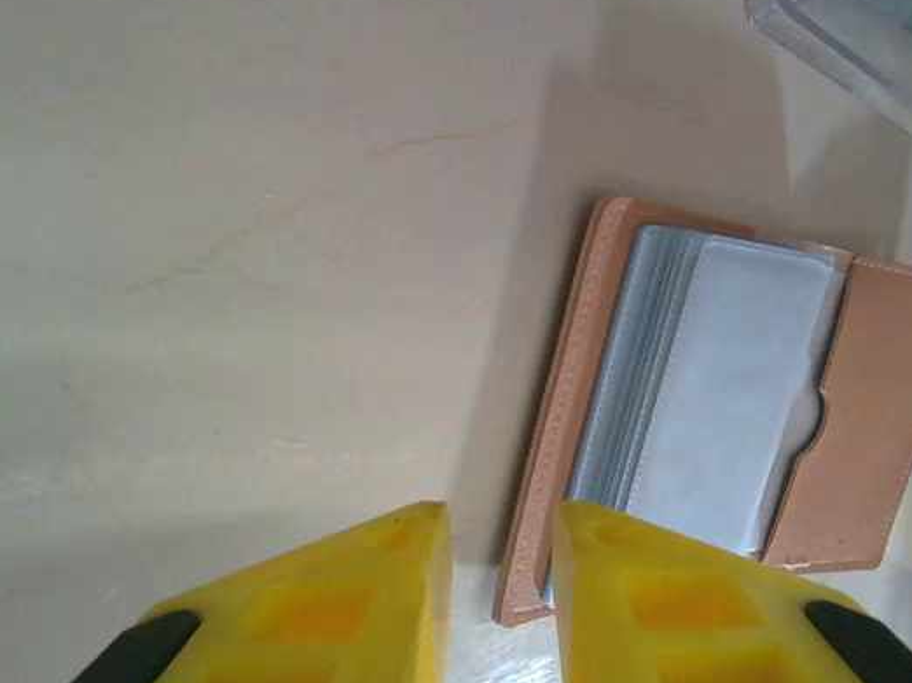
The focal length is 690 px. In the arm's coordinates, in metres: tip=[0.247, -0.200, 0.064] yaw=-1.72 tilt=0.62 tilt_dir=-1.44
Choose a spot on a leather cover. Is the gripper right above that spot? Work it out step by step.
Leather cover: at (902, 311)
Where the gripper would land: (357, 405)
Error right in the image: about 0.171 m
Error up in the image: about -0.011 m, after correcting for the viewing angle (in raw pixels, the point is above the landing spot)
Image right, in the arm's axes = (cos(yaw), sin(yaw)) = (cos(-1.72), sin(-1.72)) = (-0.149, -0.989)
Image up, in the arm's axes = (-sin(yaw), cos(yaw)) = (0.989, -0.149)
Move = error right * image right + error up * image up = 0.171 * (-0.149, -0.989) + (-0.011) * (0.989, -0.149) = (-0.036, -0.167) m
New position = tip + move = (0.247, -0.200) + (-0.036, -0.167) = (0.211, -0.367) m
Length of the move = sqrt((-0.036)^2 + (-0.167)^2) = 0.171 m
Lined up (within 0.02 m)? 0.171 >= 0.02, so no
